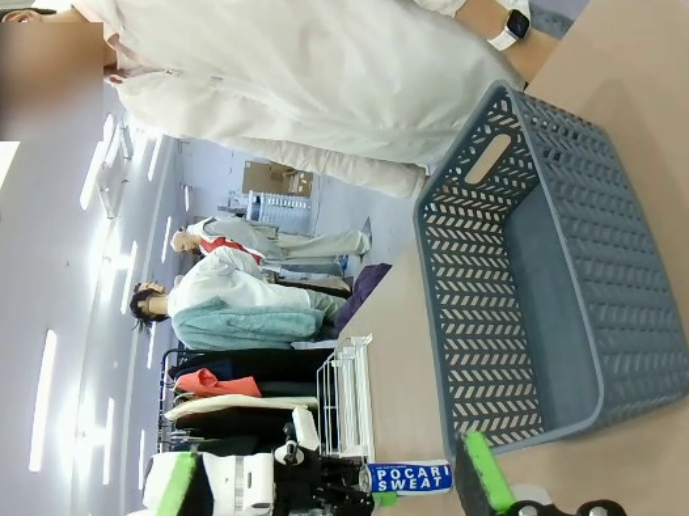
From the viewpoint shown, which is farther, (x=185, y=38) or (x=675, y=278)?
(x=185, y=38)

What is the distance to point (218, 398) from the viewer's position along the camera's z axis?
168.2cm

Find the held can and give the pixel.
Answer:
(409, 477)

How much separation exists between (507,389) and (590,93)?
33.1cm

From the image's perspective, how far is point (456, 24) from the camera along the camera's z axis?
22.97 inches

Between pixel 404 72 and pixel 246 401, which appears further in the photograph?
pixel 246 401

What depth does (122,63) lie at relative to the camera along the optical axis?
0.585 meters

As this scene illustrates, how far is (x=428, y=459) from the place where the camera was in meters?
0.699

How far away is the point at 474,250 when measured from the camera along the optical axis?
0.535 meters

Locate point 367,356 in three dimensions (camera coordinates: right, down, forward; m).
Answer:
(0.049, 0.211, 1.006)

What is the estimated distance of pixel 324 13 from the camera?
0.557 m

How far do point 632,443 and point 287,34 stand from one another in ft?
1.942

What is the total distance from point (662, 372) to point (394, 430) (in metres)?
0.624

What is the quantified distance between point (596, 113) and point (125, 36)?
1.890 feet

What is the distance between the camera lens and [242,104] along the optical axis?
25.13 inches

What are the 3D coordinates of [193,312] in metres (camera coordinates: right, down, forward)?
(-0.643, 0.225, 1.951)

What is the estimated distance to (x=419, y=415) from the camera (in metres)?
0.753

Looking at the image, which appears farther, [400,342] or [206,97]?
[400,342]
